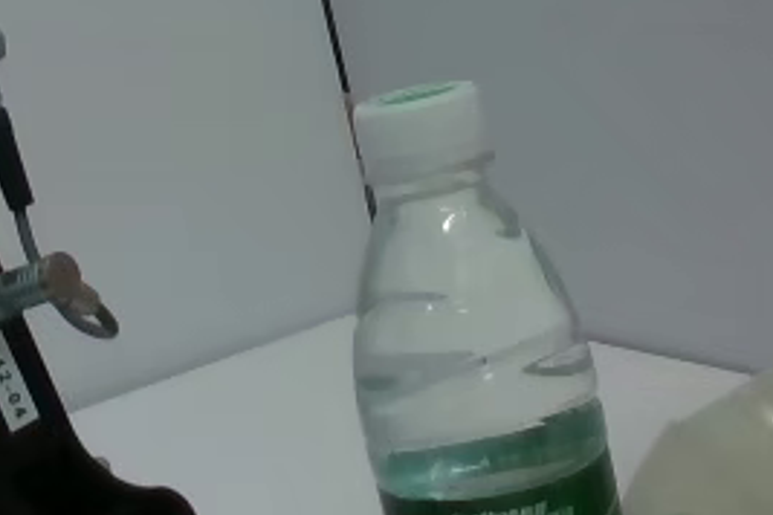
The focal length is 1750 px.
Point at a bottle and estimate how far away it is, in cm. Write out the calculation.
Location: (476, 371)
Edge pixels: (373, 466), (603, 420)
Apparent size = sqrt((603 - 373)**2 + (466 - 420)**2) = 235 px
Real size ~ 5.7 cm
Depth = focal length * real size / apparent size = 1750 * 5.7 / 235 = 42.4 cm
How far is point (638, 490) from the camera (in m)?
0.47
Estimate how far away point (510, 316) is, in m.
0.42
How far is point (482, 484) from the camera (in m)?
0.42
